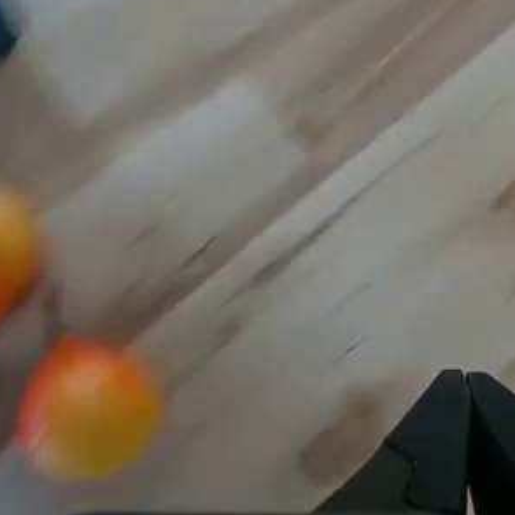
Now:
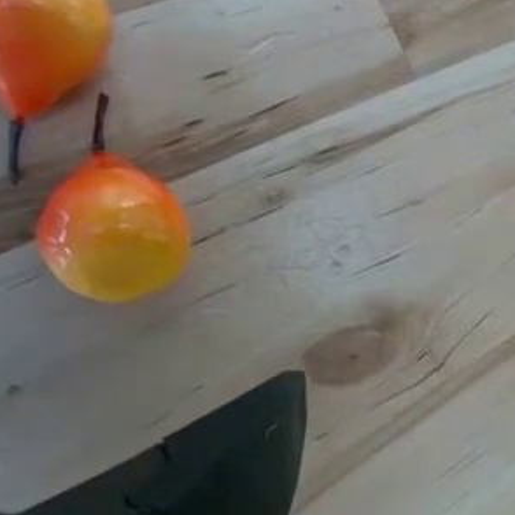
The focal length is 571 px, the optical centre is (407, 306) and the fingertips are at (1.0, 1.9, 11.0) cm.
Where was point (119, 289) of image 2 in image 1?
[105, 463]
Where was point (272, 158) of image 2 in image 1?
[218, 291]
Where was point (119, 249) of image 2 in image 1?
[94, 429]
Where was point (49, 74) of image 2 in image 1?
out of view
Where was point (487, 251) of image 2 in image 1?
[447, 309]
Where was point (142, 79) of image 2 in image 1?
[81, 260]
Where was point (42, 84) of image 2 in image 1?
out of view
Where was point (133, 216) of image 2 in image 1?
[96, 399]
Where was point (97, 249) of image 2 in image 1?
[74, 434]
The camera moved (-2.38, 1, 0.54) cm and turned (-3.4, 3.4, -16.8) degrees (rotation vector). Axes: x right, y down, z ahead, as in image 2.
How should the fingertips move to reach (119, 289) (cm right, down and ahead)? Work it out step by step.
In image 1: (105, 463)
Lens distortion: small
With the camera's turn undone = (105, 463) rotated by (3.4, -3.4, 16.8) degrees = (35, 332)
Parallax in x = 35 − 119 = -84 px
Pixels from centre = 35 − 407 = -372 px
Depth = (focal length × move right − pixels from centre × move ahead) / parallax = (571 × (-2.38) − (-372) × 0.54) / (-84) = (-1358.98 − (-200.88)) / (-84) = -1158.1 / (-84) = 13.8 cm
Right of the camera = (x − centre x) × depth / focal length = (119 − 407) × 13.8 / 571 = -7.0 cm
Down from the camera = (y − centre y) × depth / focal length = (289 − 306) × 13.8 / 571 = -0.4 cm
Offset = (right, down, depth) − fingertips = (-7.0, -0.4, 13.8) − (1.0, 1.9, 11.0) = (-8.0, -2.3, 2.8) cm
Between the fingers? no
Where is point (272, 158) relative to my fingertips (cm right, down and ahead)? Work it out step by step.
In image 1: (218, 291)
Lens distortion: small
With the camera's turn undone = (218, 291) rotated by (3.4, -3.4, 16.8) degrees = (197, 196)
Parallax in x = 197 − 272 = -75 px
Pixels from centre = 197 − 407 = -210 px
Depth = (focal length × move right − pixels from centre × move ahead) / parallax = (571 × (-2.38) − (-210) × 0.54) / (-75) = (-1358.98 − (-113.4)) / (-75) = -1245.58 / (-75) = 16.6 cm
Right of the camera = (x − centre x) × depth / focal length = (272 − 407) × 16.6 / 571 = -3.9 cm
Down from the camera = (y − centre y) × depth / focal length = (158 − 306) × 16.6 / 571 = -4.3 cm
Offset = (right, down, depth) − fingertips = (-3.9, -4.3, 16.6) − (1.0, 1.9, 11.0) = (-4.9, -6.2, 5.6) cm
Between the fingers? no
